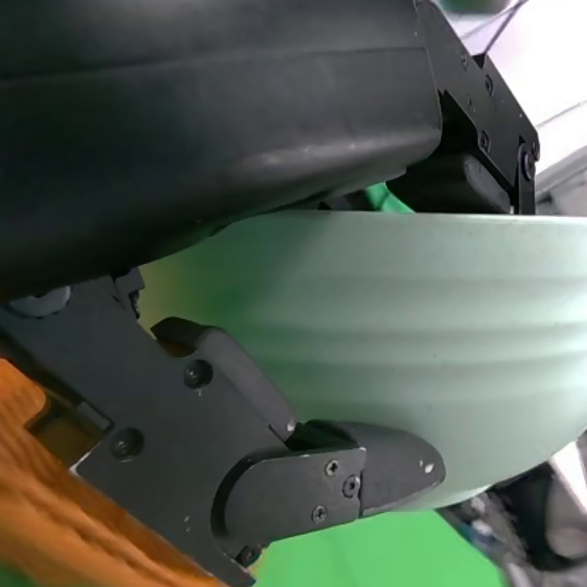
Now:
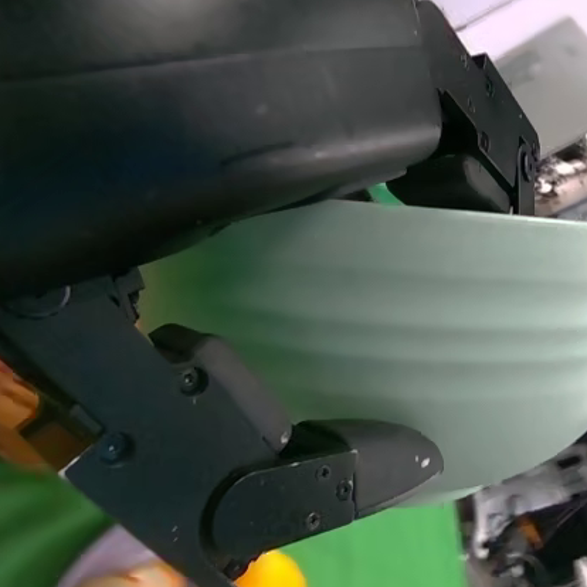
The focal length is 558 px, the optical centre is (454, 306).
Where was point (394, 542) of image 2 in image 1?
out of view
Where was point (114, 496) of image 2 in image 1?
on the gripper
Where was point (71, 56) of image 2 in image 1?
on the gripper
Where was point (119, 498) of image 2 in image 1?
on the gripper
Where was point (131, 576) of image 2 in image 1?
out of view
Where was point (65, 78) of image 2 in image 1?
on the gripper
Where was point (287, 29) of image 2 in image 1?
on the gripper
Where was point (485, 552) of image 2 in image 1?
out of view
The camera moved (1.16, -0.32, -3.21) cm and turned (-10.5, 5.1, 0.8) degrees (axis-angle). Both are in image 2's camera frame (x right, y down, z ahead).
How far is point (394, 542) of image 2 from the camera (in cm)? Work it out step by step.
In image 1: out of view, so can't triangulate
Estimated depth ≈ 63.5 cm
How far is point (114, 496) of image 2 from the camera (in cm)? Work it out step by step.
In image 1: it moves with the camera, so can't triangulate
Estimated depth ≈ 6.7 cm
